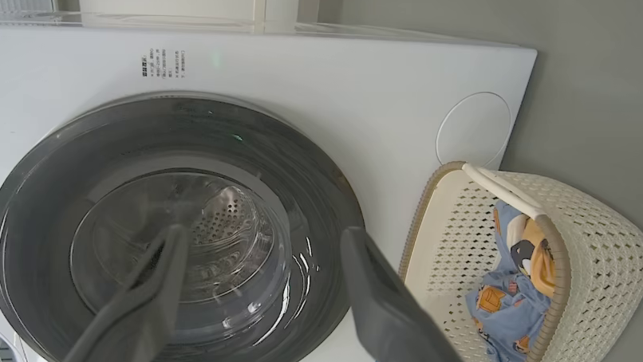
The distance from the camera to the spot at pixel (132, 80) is 383 millimeters.
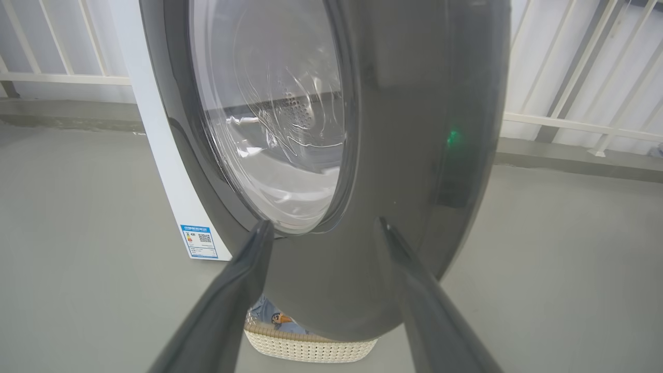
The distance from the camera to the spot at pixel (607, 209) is 990 millimeters.
